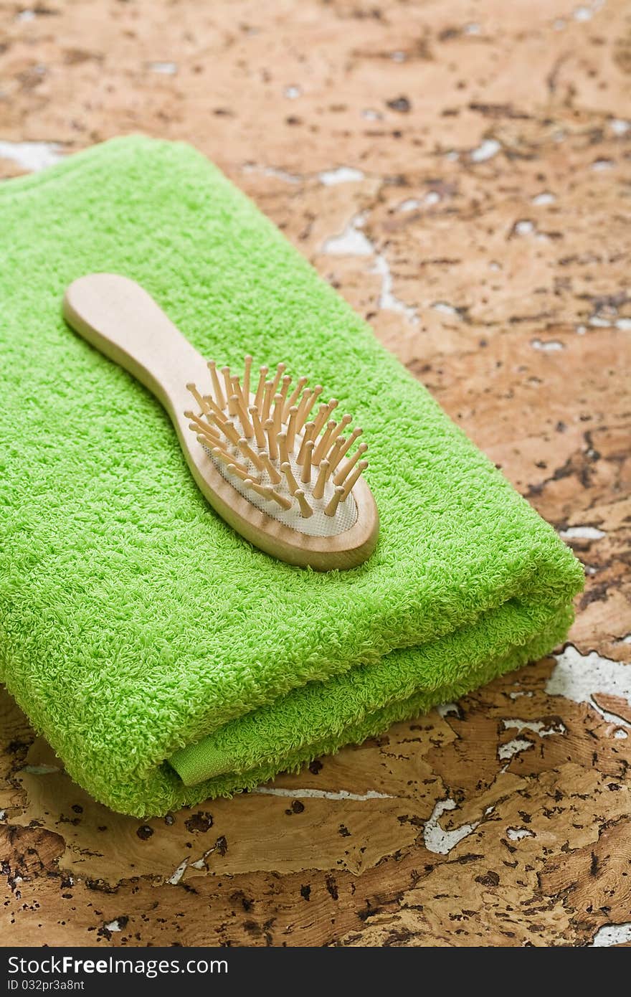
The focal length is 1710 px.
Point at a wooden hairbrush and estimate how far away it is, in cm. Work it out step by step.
Position in the image: (242, 432)
Edges: (78, 279), (371, 551)
Span in the image = sqrt((371 - 78)^2 + (551 - 279)^2) = 400 px
Physical span ≈ 14.5 cm
Depth = focal length * physical span / span in the image = 1710 * 14.5 / 400 = 62.0 cm
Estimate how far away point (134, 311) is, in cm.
68.3
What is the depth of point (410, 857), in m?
0.612
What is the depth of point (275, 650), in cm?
58.4
